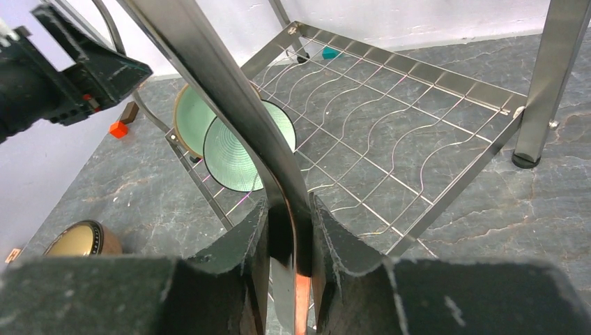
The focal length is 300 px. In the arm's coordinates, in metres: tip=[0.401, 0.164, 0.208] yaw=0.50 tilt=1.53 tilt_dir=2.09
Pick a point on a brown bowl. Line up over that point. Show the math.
Brown bowl: at (87, 239)
Where the gripper would land: (290, 202)
Error right in the picture ≈ -0.361 m
Error up in the picture ≈ 0.091 m, ignoring height (the point only appears below the landing spot because of the viewpoint)
Picture right, in the arm's axes = (cos(yaw), sin(yaw)) = (cos(0.50), sin(0.50)) = (0.878, 0.479)
Picture up, in the arm's axes = (-sin(yaw), cos(yaw)) = (-0.479, 0.878)
Move = error right · picture right + error up · picture up = -0.361 · (0.878, 0.479) + 0.091 · (-0.479, 0.878) = (-0.361, -0.093) m
Goal = tip + move = (0.401, 0.164) + (-0.361, -0.093) = (0.040, 0.071) m
Distance to move = √((-0.361)² + (-0.093)²) = 0.373 m
Lined up to begin with (within 0.02 m)? 0.373 ≥ 0.02, so no
